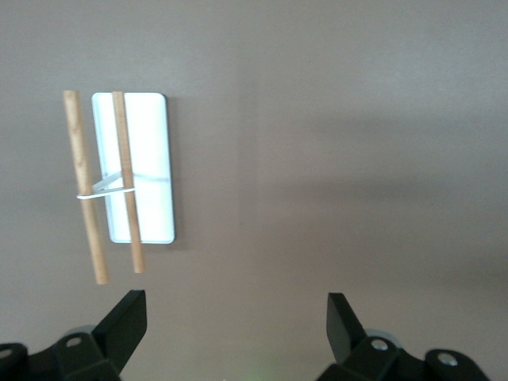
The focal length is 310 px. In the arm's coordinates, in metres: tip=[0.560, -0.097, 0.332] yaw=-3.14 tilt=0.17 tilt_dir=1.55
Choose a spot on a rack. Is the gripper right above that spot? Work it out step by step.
Rack: pixel (150, 159)
Spot straight below the gripper: (250, 180)
Error right in the image ≈ -0.155 m
Error up in the image ≈ 0.036 m
Image right, in the arm's axes = (cos(yaw), sin(yaw)) = (cos(-3.14), sin(-3.14)) = (-1.000, -0.002)
Image up, in the arm's axes = (-sin(yaw), cos(yaw)) = (0.002, -1.000)
Move = error right × image right + error up × image up = -0.155 × (-1.000, -0.002) + 0.036 × (0.002, -1.000) = (0.155, -0.036) m
Goal = tip + move = (0.560, -0.097) + (0.155, -0.036) = (0.715, -0.133) m
Distance to move = √(0.155² + (-0.036)²) = 0.159 m
Lined up (within 0.02 m)? 0.159 ≥ 0.02, so no
